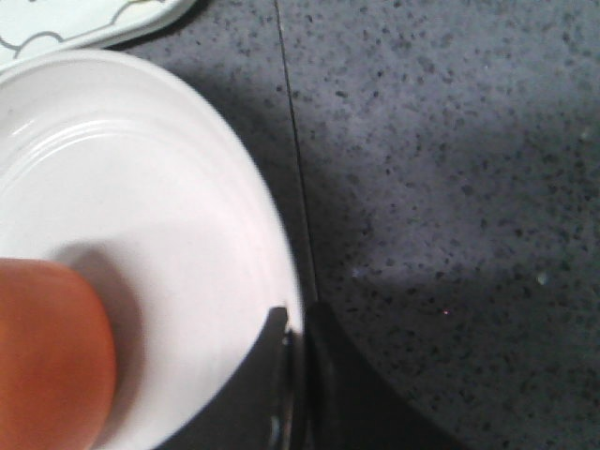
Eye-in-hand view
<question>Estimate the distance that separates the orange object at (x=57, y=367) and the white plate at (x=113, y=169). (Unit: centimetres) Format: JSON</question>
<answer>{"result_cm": 7.3}</answer>
